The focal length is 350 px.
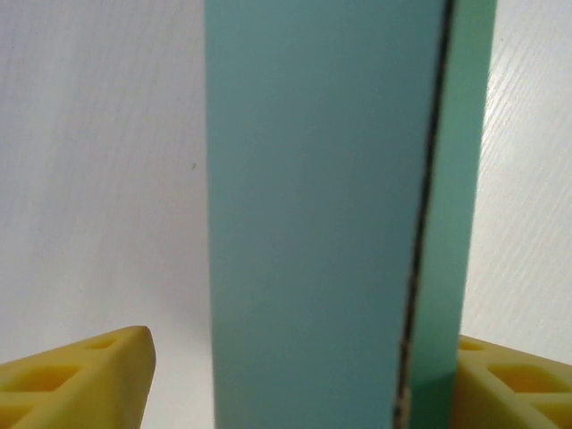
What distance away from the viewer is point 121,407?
7.5 centimetres

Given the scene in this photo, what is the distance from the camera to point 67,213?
0.513 ft

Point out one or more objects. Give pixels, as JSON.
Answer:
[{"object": "paper box", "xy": [313, 222]}]

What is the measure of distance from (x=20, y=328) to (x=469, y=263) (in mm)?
221

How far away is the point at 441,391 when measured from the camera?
0.230 ft

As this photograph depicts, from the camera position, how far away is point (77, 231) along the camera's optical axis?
0.519 ft

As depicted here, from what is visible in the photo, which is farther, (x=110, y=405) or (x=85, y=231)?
(x=85, y=231)

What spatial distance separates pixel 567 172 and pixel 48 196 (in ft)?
0.800

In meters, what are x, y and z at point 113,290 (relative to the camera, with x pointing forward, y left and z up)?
(0.165, 0.080, -0.036)

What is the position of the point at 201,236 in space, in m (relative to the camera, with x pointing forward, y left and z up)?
(0.164, 0.038, -0.010)

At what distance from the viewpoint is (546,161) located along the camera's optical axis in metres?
0.167

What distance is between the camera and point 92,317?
167mm

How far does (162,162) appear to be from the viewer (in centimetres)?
15.6

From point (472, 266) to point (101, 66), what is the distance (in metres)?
0.196

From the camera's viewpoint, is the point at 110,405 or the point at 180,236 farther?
the point at 180,236

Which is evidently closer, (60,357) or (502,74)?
(60,357)

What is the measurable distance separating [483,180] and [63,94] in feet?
0.635

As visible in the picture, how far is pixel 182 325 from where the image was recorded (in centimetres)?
17.2
